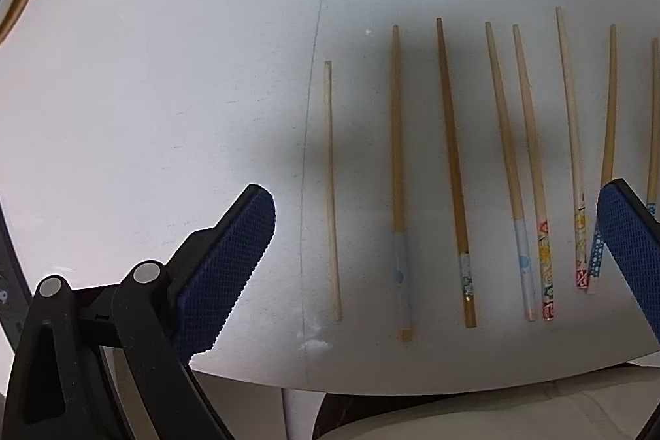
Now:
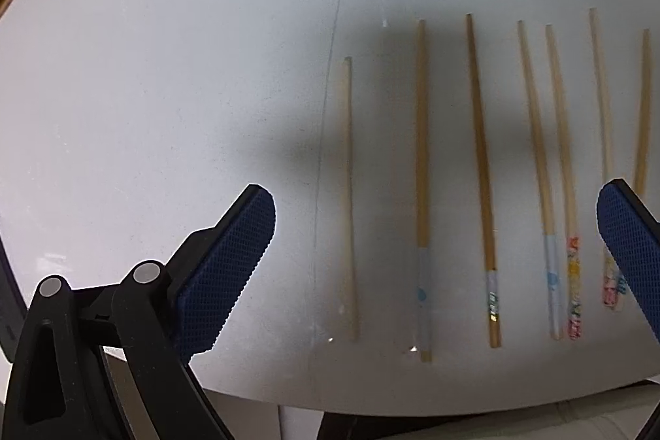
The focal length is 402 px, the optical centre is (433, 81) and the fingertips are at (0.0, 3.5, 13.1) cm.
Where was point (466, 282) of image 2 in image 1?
[442, 266]
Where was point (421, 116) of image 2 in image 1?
[396, 113]
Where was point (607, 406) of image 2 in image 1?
[588, 385]
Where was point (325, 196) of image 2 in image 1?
[310, 188]
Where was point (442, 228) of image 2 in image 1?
[418, 215]
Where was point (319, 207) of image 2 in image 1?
[304, 199]
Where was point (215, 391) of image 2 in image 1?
[212, 375]
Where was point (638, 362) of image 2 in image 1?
[617, 345]
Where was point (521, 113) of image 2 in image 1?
[490, 108]
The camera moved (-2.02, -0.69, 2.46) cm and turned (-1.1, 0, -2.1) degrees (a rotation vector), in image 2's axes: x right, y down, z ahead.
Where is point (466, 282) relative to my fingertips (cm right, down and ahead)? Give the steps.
Same point in image 1: (442, 266)
Lens distortion: too large to triangulate
Estimated depth ≈ 23.5 cm
Right of the camera ≈ 2.2 cm
Down from the camera ≈ 12.9 cm
Offset = (right, down, depth) − fingertips = (2.2, 12.9, 23.5) − (0.0, 3.5, 13.1) = (2.2, 9.4, 10.4) cm
Between the fingers? no
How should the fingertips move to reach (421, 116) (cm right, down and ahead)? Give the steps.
Same point in image 1: (396, 113)
Lens distortion: small
Corrected for the turn = (396, 113) rotated by (1.1, 0, 2.1) degrees = (395, 104)
Shift in x = 395 − 421 = -26 px
Pixels from centre = 395 − 433 = -38 px
Depth = (focal length × move right − pixels from centre × move ahead) ÷ shift = (402 × (-2.02) − (-38) × 2.46) ÷ (-26) = (-812.04 − (-93.48)) ÷ (-26) = -718.56 ÷ (-26) = 27.6 cm
Right of the camera = (x − centre x) × depth ÷ focal length = (421 − 433) × 27.6 ÷ 402 = -0.8 cm
Down from the camera = (y − centre y) × depth ÷ focal length = (116 − 81) × 27.6 ÷ 402 = 2.4 cm
Offset = (right, down, depth) − fingertips = (-0.8, 2.4, 27.6) − (0.0, 3.5, 13.1) = (-0.8, -1.1, 14.5) cm
Between the fingers? no
